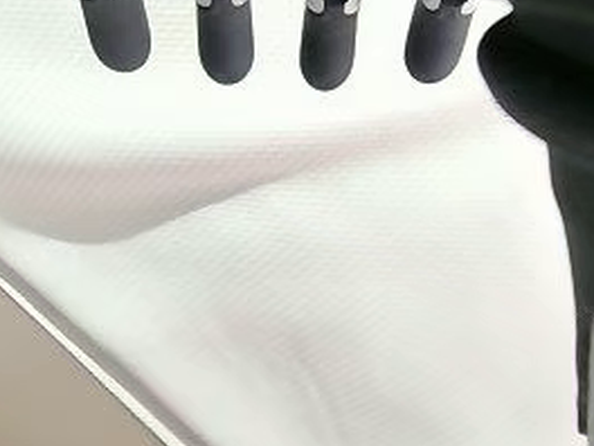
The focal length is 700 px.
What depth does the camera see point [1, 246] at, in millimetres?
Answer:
332 millimetres from the camera.
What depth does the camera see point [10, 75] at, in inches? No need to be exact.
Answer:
It's 10 inches away.
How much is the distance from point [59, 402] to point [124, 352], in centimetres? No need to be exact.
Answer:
The distance is about 6 centimetres.
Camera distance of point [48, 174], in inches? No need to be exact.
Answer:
Maybe 11 inches.
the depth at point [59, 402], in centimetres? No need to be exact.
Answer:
Roughly 36 centimetres.
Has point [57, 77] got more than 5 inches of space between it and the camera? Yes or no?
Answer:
yes
